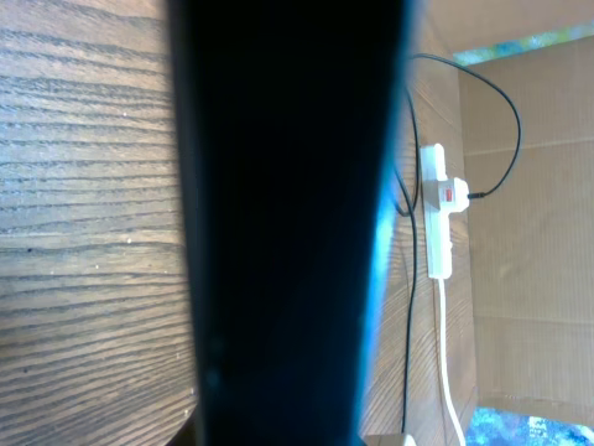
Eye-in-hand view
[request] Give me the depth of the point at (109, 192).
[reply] I'd say 6.8 inches.
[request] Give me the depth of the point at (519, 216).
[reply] I'd say 35.1 inches.
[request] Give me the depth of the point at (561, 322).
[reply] I'd say 34.3 inches.
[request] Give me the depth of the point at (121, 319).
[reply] I'd say 6.9 inches.
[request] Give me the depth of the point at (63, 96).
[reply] I'd say 6.2 inches.
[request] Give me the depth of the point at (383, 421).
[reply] I'd say 17.4 inches.
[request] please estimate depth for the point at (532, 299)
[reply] 35.1 inches or so.
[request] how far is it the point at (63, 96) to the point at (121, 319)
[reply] approx 3.8 inches
